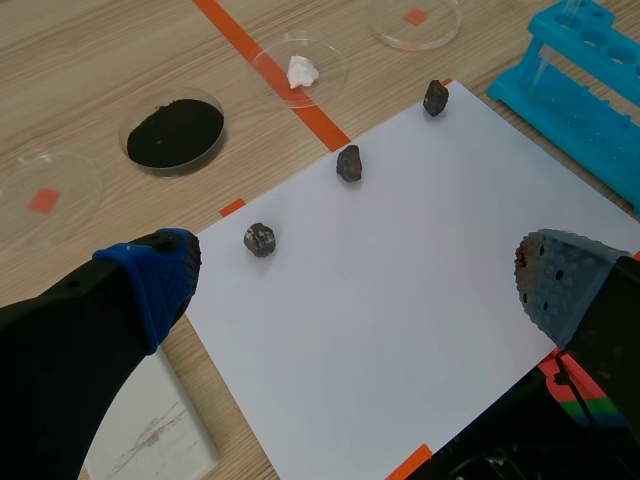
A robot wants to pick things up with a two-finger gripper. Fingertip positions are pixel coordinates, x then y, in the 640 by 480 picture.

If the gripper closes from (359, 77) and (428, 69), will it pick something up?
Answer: No

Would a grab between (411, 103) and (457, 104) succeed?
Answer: Yes

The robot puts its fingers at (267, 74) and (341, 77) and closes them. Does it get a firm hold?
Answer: Yes

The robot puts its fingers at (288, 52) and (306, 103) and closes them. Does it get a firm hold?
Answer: Yes

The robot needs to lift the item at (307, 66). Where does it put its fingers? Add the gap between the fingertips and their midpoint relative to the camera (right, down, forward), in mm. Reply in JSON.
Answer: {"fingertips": [[276, 80], [329, 75]], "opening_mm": 48, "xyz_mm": [-18, -154, 355]}

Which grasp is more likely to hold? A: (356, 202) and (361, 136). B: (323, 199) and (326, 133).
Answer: A

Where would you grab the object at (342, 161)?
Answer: [[323, 168], [373, 166]]

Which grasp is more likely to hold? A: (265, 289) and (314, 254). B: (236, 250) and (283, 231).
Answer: B

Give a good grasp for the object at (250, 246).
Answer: [[239, 262], [283, 225]]

